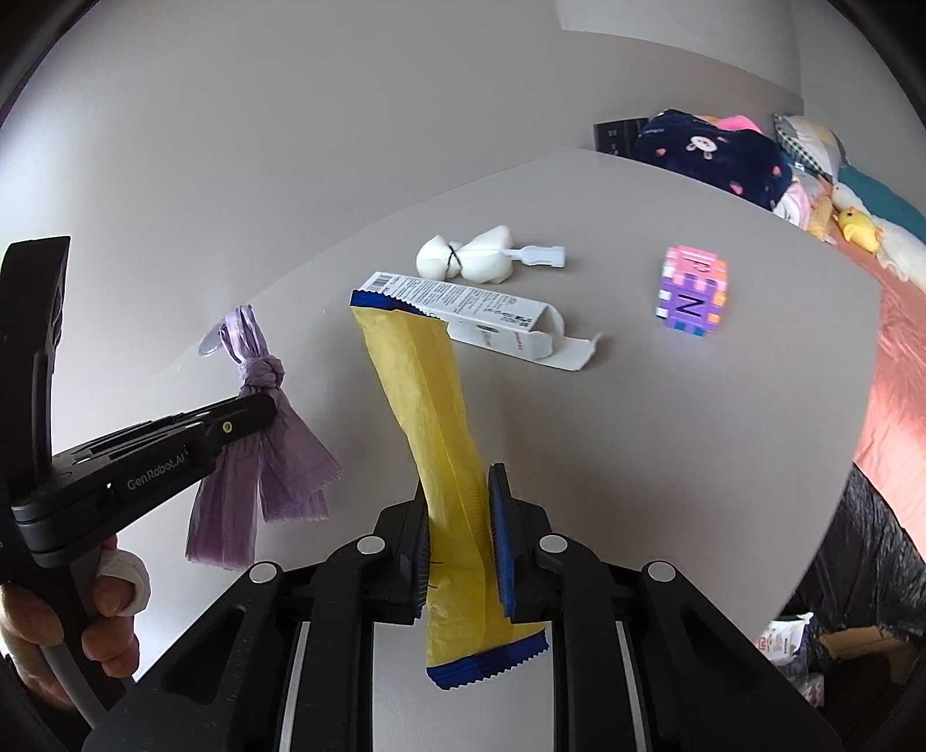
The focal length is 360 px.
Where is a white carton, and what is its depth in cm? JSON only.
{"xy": [490, 319], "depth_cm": 19.2}
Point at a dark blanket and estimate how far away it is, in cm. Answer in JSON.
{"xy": [721, 160], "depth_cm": 34.9}
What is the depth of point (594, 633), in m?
0.049
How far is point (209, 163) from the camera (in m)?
0.239
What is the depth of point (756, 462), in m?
0.128
